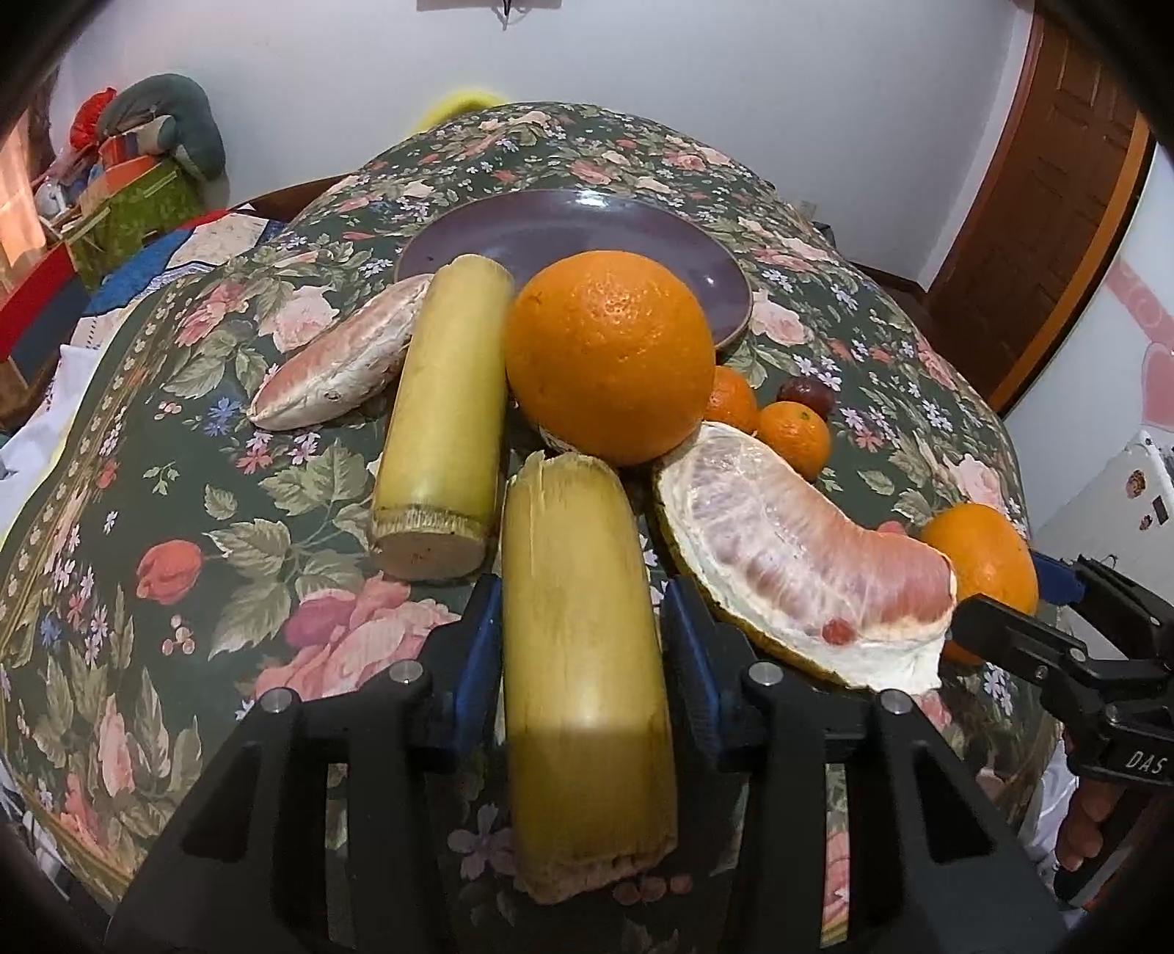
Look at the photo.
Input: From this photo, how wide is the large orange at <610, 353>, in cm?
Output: ~6.3 centimeters
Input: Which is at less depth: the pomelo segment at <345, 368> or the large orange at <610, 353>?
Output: the large orange
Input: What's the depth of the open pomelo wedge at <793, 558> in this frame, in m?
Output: ~0.117 meters
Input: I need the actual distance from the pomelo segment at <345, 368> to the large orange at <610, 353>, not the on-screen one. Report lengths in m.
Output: ~0.101 meters
